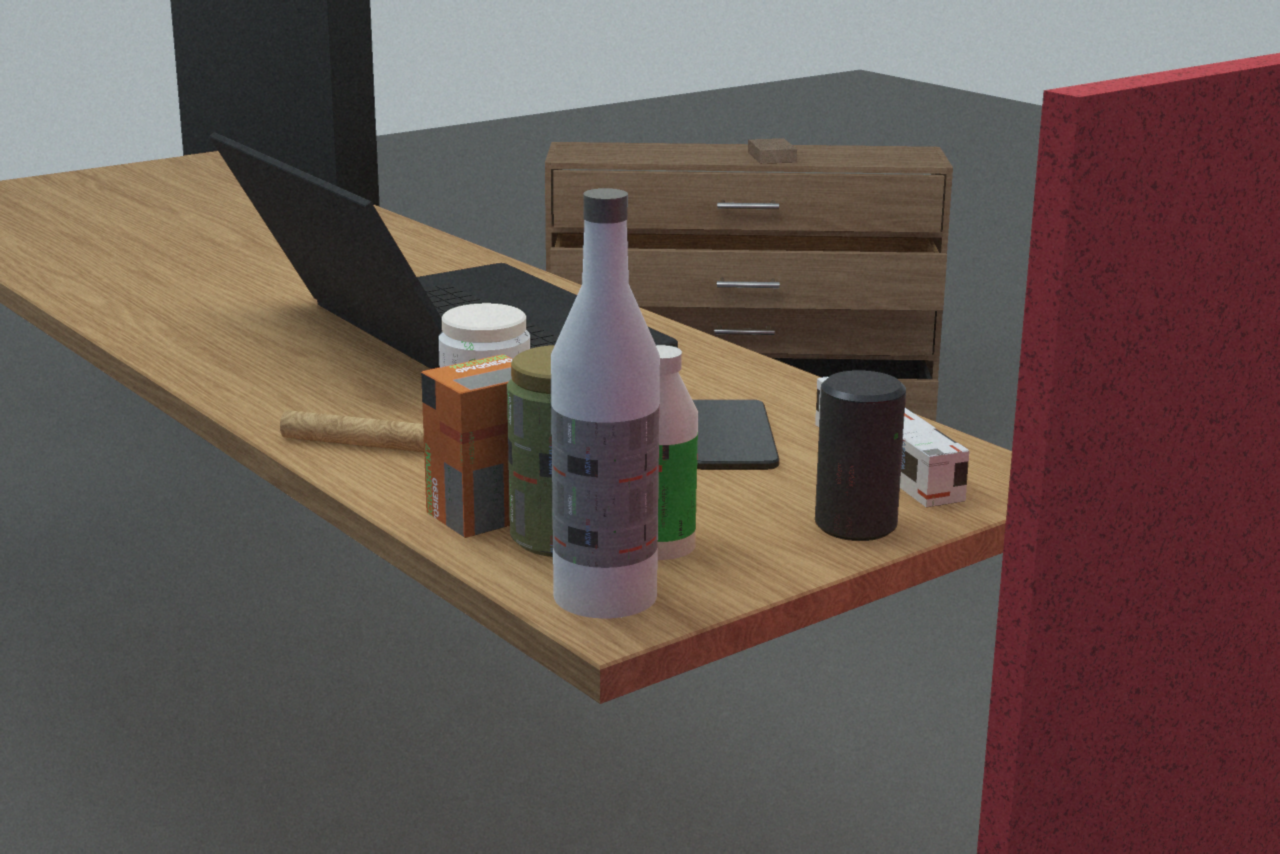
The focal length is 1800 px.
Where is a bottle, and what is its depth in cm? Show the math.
Location: (605, 431)
Opposite edges: (605, 188), (605, 617)
Size in the image = 617 - 188 = 429 px
Actual size: about 30.6 cm
Distance from the camera = focal length * actual size / size in the image = 1800 * 30.6 / 429 = 128.4 cm
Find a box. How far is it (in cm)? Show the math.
Location: (467, 444)
Opposite edges: (466, 362), (466, 537)
Size in the image = 537 - 362 = 175 px
Actual size: about 13.8 cm
Distance from the camera = focal length * actual size / size in the image = 1800 * 13.8 / 175 = 141.9 cm
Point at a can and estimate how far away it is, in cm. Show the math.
Location: (859, 455)
Opposite edges: (856, 540), (864, 371)
Size in the image = sqrt((864 - 856)^2 + (540 - 371)^2) = 169 px
Actual size: about 13.2 cm
Distance from the camera = focal length * actual size / size in the image = 1800 * 13.2 / 169 = 140.6 cm
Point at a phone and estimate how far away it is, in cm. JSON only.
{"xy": [735, 435], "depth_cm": 160.7}
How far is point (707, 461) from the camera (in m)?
1.549
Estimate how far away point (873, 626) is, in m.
2.850
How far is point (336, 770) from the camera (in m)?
2.440
